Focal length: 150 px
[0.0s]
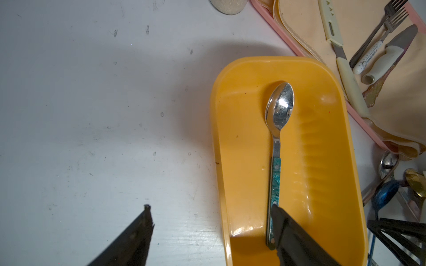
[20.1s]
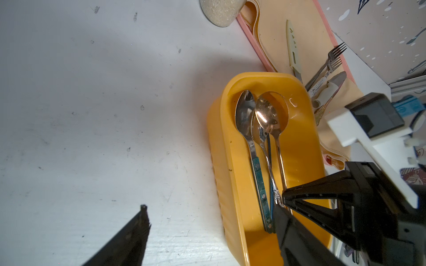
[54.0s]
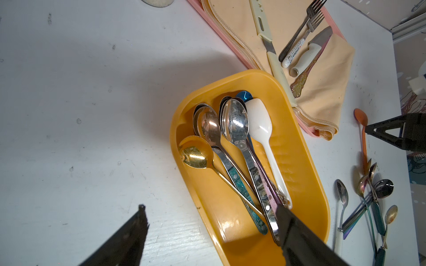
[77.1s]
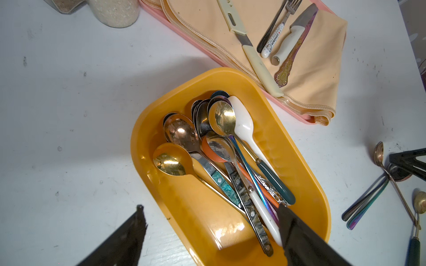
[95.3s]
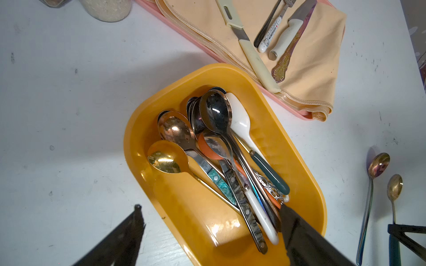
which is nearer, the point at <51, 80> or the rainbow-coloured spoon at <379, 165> the point at <51, 80>
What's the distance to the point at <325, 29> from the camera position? 12.4 in
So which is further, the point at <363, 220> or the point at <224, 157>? the point at <363, 220>
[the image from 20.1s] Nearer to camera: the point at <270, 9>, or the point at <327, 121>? the point at <327, 121>
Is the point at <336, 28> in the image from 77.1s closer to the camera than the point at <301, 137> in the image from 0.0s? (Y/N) N
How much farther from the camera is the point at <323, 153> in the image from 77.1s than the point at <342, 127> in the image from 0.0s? 4.4 in
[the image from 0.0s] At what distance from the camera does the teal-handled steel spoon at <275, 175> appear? 8.2 in
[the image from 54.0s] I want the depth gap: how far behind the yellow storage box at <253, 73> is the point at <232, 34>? 2.6 in
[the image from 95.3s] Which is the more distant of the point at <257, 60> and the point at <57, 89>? the point at <257, 60>
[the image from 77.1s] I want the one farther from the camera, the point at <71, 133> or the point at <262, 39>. the point at <262, 39>
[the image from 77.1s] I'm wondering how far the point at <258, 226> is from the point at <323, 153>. 7.5 in
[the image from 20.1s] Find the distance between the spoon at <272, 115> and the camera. 9.0 in
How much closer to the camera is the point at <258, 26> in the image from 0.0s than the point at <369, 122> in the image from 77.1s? 4.0 in
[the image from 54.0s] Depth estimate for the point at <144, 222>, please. 3.6 in
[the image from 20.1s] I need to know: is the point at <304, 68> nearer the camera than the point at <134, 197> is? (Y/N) N
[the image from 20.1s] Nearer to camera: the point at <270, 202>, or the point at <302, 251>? the point at <302, 251>
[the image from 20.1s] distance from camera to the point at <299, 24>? 13.3 in
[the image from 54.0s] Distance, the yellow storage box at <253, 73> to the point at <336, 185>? 12.8 in
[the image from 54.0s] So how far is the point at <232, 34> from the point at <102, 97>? 8.4 in
